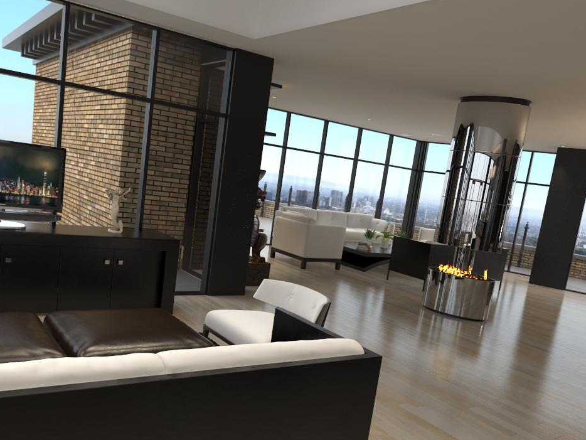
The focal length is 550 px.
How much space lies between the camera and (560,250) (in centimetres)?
1096

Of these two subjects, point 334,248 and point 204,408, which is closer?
point 204,408

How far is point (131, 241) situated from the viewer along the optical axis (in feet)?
16.4

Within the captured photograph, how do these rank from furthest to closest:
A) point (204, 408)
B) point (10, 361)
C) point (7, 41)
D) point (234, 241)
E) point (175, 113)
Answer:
point (234, 241)
point (175, 113)
point (7, 41)
point (10, 361)
point (204, 408)

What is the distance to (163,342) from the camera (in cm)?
311

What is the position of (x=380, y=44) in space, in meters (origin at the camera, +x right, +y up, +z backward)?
(0.78, 1.56, -5.11)

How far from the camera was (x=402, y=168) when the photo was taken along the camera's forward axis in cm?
1351

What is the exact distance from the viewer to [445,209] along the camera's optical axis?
7.16 metres

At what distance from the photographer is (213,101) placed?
6147 mm

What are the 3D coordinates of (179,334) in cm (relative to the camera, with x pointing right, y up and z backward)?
(-67, -68, -324)

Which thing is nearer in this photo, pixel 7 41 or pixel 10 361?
pixel 10 361

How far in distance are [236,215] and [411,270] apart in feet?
11.8

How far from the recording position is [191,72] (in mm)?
5956

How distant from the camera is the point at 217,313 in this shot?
13.1ft

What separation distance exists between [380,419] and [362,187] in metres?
9.68

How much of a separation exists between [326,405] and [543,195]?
11.5 meters

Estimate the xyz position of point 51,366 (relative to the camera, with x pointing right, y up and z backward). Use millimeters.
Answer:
(-761, -462, -1705)

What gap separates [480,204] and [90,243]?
456 cm

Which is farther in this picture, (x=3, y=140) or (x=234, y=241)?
(x=234, y=241)

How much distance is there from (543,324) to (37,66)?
6647 mm

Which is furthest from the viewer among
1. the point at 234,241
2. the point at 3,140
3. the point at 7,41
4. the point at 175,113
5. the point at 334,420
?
the point at 234,241

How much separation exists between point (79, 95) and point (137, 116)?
1.90ft

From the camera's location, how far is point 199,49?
19.6ft
